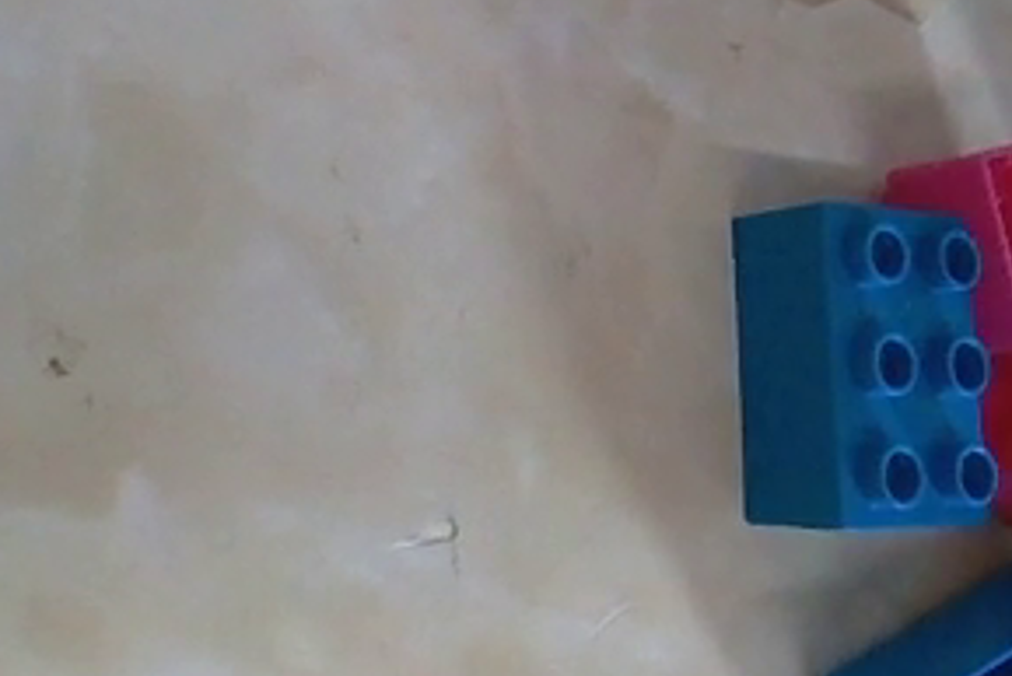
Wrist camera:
Right or left: which way would the blue lego seen at (856, 292) need to move to be horizontally centred in the frame? left
Is the width of the blue lego seen at (856, 292) small enough for fingers that open to 6 centimeters? Yep.
